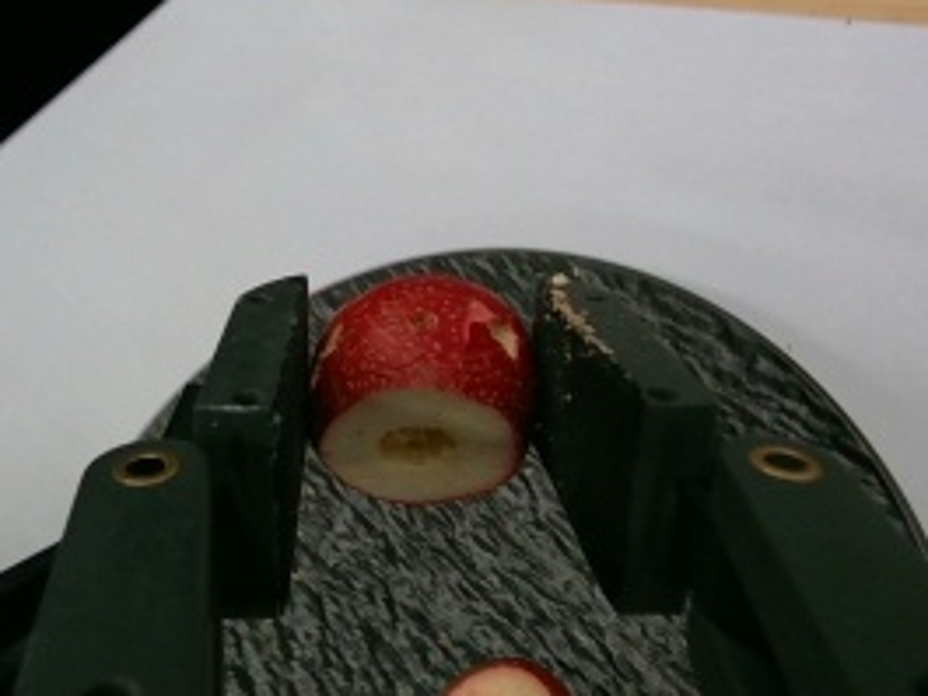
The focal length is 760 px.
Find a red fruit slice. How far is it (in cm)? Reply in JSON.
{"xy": [425, 375], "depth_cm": 9.1}
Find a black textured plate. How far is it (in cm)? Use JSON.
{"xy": [435, 585], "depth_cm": 18.8}
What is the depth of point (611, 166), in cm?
26.7
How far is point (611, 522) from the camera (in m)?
0.08
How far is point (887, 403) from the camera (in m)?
0.18
